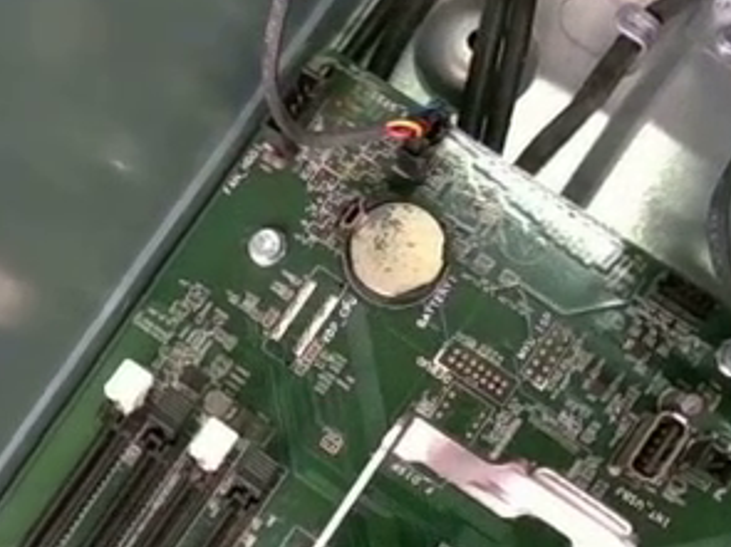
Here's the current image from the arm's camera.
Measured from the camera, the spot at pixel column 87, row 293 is 7.5 inches away.
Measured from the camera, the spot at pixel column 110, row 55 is 5.8 inches away.
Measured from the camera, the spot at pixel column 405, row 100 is 8.6 inches away.
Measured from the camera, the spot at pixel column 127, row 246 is 7.6 inches away.
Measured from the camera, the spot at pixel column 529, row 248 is 8.3 inches away.
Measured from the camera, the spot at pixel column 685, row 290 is 8.1 inches away.
